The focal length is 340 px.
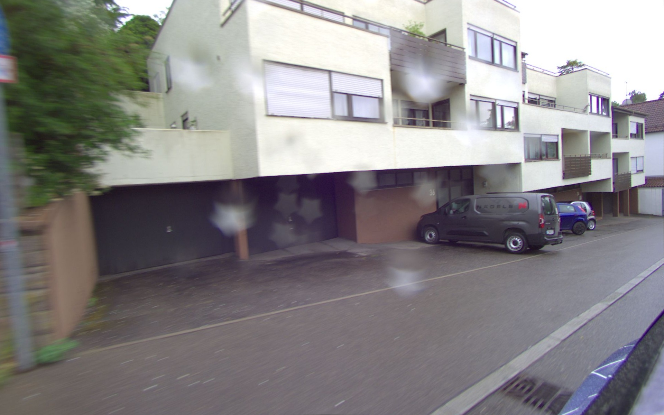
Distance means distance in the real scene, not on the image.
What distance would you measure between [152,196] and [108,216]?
1.12 m

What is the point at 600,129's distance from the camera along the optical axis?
22.1 metres

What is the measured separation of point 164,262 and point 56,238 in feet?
20.8

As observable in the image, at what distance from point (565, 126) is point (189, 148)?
756 inches

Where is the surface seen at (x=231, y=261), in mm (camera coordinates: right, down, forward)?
(-2587, 1510, 9250)

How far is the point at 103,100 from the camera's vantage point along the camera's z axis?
170 inches

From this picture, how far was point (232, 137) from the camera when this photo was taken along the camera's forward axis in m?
9.29

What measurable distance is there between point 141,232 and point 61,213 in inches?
215

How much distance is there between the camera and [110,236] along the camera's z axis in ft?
28.8

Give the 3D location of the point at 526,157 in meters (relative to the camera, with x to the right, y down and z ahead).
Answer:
(9.19, -2.02, 15.86)

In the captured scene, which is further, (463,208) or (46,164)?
(463,208)

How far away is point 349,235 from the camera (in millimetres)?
12572

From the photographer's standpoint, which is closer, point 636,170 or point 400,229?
point 400,229

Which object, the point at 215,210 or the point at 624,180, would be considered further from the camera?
the point at 624,180

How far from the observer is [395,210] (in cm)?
1333

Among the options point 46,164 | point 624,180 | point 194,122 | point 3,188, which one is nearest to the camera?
point 3,188

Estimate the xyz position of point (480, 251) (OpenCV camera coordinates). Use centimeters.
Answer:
(491, 148, 1101)

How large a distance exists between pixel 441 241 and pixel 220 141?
9038 mm

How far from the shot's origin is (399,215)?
1344 cm

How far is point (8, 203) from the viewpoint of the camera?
2884 mm

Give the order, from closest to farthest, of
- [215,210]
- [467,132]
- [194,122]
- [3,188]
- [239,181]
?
[3,188] → [239,181] → [215,210] → [194,122] → [467,132]

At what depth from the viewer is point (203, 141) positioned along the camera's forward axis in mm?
9055

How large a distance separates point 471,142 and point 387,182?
3.57 meters
